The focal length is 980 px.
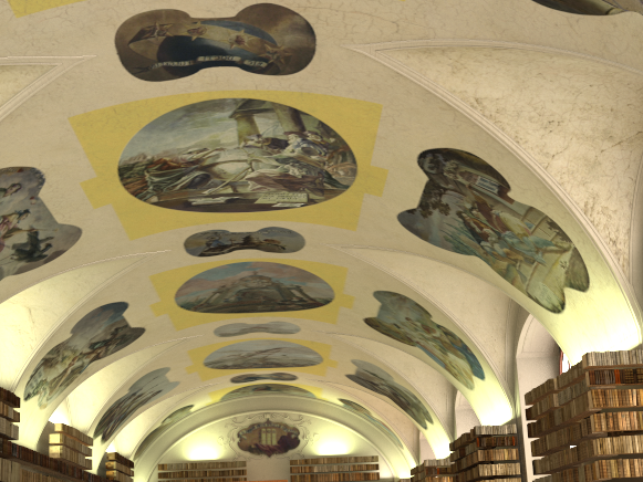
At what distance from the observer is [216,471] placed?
36598 millimetres

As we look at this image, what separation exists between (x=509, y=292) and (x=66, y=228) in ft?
25.4

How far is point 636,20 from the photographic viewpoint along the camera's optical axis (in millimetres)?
9672

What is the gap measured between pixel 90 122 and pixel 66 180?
5.67 ft

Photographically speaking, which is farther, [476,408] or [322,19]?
[476,408]

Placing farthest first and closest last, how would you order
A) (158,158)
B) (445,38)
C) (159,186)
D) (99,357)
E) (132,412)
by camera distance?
(132,412)
(99,357)
(159,186)
(158,158)
(445,38)

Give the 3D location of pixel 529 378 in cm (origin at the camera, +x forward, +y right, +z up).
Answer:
(2087, 441, -293)

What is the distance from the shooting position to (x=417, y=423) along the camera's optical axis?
104ft

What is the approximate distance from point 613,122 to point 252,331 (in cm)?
1625

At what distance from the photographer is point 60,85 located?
40.6 feet

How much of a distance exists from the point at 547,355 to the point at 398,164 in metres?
7.84

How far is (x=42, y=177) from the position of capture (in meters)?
14.5

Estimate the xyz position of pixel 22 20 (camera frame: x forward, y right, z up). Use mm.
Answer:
(10872, -3279, 2411)

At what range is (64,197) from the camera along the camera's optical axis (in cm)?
1542

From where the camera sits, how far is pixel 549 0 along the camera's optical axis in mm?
10111

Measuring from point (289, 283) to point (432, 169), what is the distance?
843cm

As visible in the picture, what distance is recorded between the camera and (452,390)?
2850 cm

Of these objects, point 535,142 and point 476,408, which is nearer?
point 535,142

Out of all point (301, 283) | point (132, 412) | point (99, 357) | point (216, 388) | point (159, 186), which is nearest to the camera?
point (159, 186)

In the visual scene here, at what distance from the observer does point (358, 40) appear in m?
12.0

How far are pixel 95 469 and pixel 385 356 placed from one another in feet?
34.2

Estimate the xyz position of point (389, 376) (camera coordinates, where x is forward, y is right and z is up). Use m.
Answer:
(29.28, 2.02, -4.06)

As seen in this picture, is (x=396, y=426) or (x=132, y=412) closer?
(x=132, y=412)
